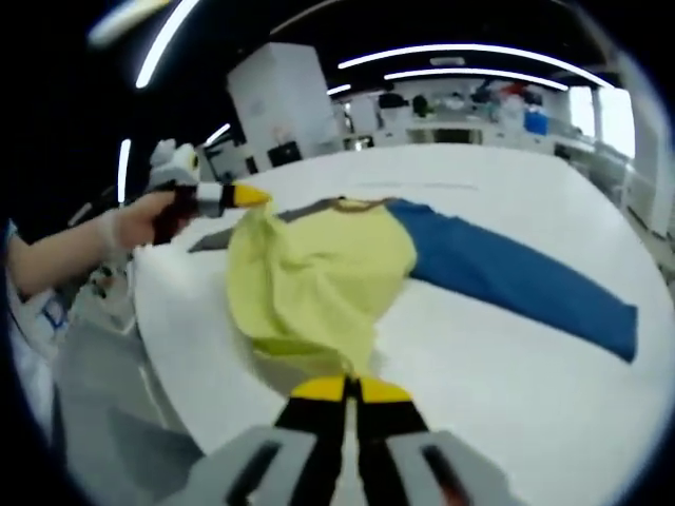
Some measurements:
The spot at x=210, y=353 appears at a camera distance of 217 mm.
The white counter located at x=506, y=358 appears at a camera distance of 136 mm.
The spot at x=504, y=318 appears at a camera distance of 164 mm.
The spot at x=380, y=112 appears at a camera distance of 2009 mm.
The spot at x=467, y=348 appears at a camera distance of 157 mm.
